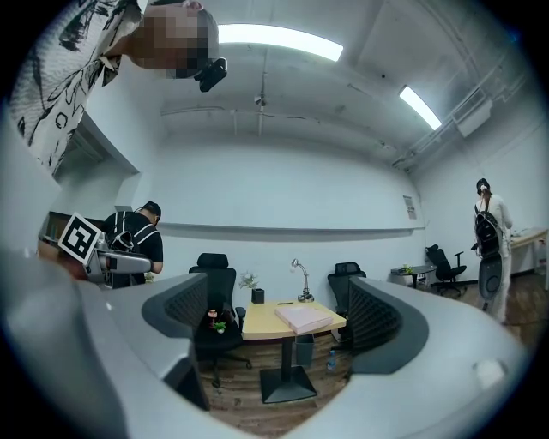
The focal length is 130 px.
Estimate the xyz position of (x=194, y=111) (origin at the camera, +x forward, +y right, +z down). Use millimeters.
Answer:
(1455, -1218, -1538)

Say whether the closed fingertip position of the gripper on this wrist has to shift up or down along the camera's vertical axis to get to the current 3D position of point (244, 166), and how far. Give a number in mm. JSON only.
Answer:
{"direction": "up", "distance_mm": 721}

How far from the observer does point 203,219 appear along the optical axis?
4.662 feet

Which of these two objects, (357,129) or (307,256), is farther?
(357,129)

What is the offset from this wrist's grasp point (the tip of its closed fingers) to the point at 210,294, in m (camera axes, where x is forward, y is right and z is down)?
(1.035, -0.667, 0.784)

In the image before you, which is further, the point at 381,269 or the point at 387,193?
the point at 387,193

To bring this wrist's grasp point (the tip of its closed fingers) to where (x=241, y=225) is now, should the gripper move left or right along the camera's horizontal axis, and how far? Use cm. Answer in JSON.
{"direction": "left", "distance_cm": 38.6}

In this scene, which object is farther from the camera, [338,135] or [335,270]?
[338,135]

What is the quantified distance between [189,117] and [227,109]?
2.311ft

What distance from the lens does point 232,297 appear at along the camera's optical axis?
1.321 m

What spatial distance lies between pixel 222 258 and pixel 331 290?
4.766ft

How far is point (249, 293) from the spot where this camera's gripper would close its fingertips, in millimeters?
1569

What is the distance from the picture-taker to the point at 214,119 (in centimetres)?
166.3

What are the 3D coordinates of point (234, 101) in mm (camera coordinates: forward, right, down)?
(1513, -602, -1666)

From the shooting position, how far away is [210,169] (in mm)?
1644

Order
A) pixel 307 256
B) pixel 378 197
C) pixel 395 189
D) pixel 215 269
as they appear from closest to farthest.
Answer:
1. pixel 215 269
2. pixel 307 256
3. pixel 378 197
4. pixel 395 189

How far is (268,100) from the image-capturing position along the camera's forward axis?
128.6cm

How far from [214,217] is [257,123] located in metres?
1.584

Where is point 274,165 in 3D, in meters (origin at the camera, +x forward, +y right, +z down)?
(1.825, -0.007, -0.719)

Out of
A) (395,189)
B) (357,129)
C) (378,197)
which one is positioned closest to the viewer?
(357,129)

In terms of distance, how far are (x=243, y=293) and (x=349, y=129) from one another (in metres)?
2.863

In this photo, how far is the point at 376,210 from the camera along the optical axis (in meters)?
1.884

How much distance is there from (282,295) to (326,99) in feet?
9.396

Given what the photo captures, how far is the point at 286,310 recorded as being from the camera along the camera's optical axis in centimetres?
73.2

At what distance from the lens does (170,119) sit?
1.491 m

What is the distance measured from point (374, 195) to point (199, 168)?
2.883 m

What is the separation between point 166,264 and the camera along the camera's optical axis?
128.9 cm
